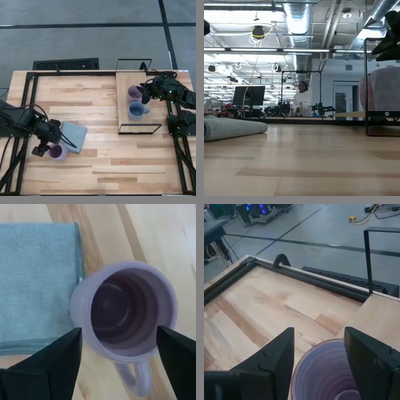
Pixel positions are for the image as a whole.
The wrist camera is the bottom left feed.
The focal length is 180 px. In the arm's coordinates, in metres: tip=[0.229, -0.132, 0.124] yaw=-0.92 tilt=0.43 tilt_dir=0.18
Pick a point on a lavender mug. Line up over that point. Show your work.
Lavender mug: at (125, 310)
Where the gripper would land: (92, 322)
Offset right in the image ≈ 0.042 m
Offset up in the image ≈ 0.014 m
Image right, in the arm's axes = (cos(yaw), sin(yaw)) = (cos(-0.92), sin(-0.92)) = (0.606, -0.796)
Image up, in the arm's axes = (-sin(yaw), cos(yaw)) = (0.796, 0.606)
Move = offset right · image right + offset up · image up = 0.042 · (0.606, -0.796) + 0.014 · (0.796, 0.606) = (0.037, -0.025) m
Target = tip + move = (0.229, -0.132) + (0.037, -0.025) = (0.266, -0.157) m
Distance to move = √(0.037² + (-0.025)²) = 0.045 m
Lined up to begin with (within 0.02 m)? 0.045 ≥ 0.02, so no
